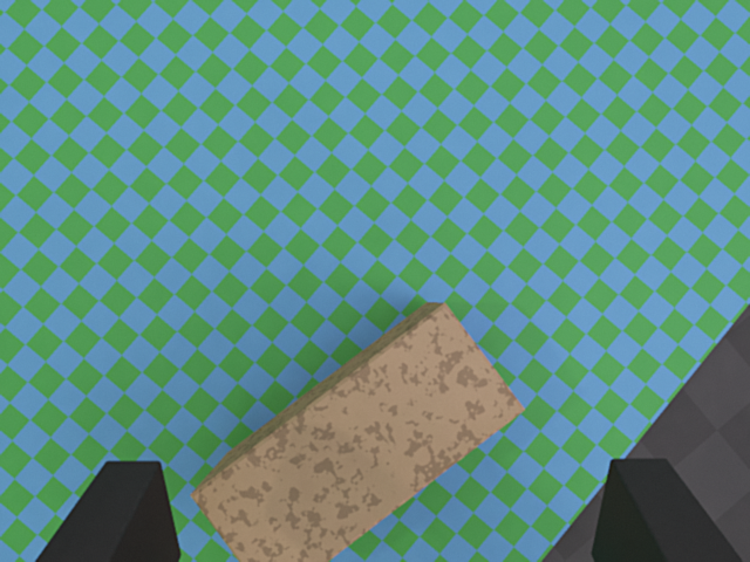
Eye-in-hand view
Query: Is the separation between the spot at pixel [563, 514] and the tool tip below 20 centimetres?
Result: Yes
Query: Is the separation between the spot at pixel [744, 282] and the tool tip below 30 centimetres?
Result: Yes
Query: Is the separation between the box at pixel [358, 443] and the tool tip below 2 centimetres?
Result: No
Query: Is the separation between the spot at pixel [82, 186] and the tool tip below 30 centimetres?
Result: Yes
